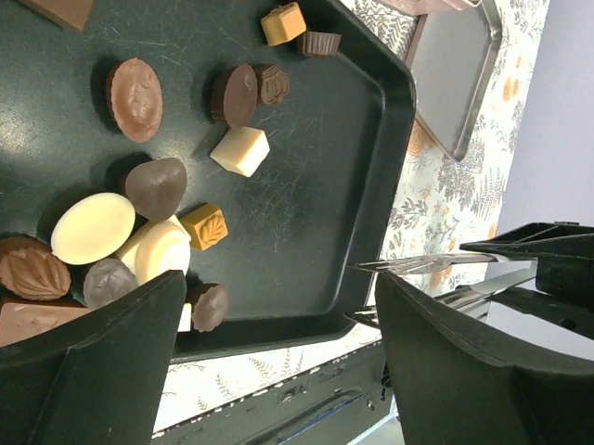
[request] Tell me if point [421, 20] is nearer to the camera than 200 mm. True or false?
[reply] False.
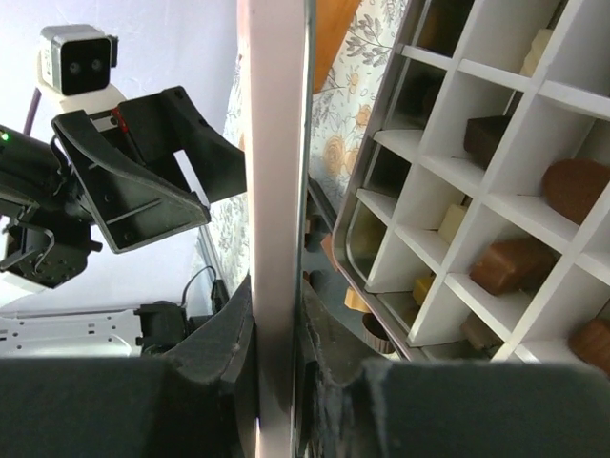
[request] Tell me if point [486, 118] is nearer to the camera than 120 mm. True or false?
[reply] False.
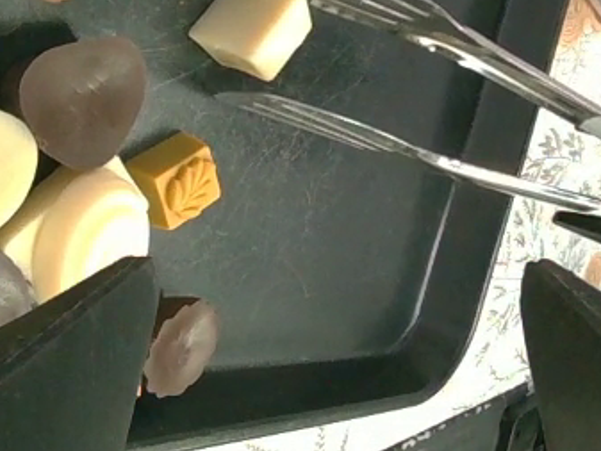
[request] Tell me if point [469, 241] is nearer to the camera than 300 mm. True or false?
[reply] False.
